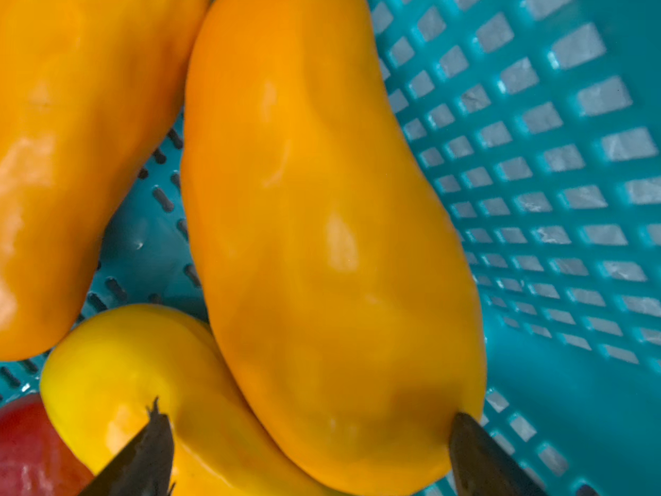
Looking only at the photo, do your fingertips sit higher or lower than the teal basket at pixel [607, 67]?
Lower.
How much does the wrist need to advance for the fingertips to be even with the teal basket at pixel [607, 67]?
9 millimetres.
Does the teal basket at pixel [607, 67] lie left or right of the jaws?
Right.
